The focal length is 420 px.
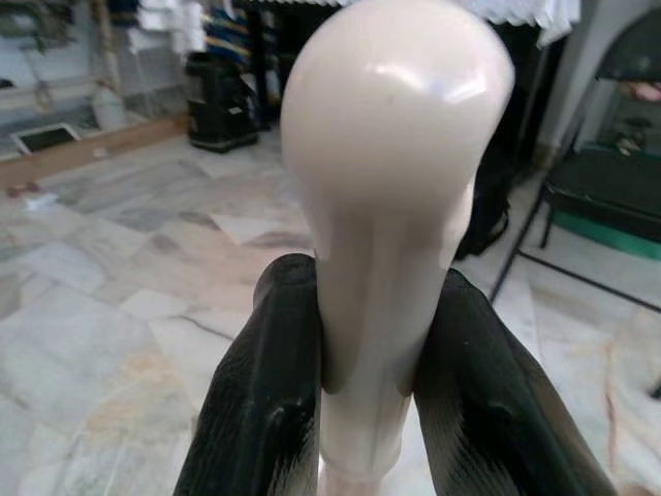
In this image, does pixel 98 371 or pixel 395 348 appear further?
pixel 98 371

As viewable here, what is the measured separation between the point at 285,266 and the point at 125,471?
94.1cm

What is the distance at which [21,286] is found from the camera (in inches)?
48.53

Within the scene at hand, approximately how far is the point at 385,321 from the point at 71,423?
3.507 ft

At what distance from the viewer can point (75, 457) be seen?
842 mm

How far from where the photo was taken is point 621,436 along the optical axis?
0.881 metres

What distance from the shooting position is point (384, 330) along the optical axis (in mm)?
68

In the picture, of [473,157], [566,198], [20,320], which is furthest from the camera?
[20,320]

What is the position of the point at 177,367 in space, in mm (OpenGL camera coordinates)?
(-373, -291, -1005)

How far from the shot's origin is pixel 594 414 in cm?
91.6

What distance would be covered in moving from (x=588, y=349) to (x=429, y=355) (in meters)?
1.194

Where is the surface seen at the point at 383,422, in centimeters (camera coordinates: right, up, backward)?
(1.1, -3.8, -9.1)

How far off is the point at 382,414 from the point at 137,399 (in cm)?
100.9

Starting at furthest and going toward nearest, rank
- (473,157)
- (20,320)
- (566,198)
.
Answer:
(20,320) > (566,198) > (473,157)

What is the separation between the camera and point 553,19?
1197mm

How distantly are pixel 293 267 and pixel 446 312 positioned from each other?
0.032 meters

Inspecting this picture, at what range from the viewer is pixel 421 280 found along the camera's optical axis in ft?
0.207

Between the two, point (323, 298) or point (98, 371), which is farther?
point (98, 371)

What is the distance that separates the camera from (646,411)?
0.925 metres

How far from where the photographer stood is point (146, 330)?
3.604ft

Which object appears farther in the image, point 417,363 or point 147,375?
point 147,375

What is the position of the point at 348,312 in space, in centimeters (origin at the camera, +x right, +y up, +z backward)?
(0.2, -1.1, -6.7)
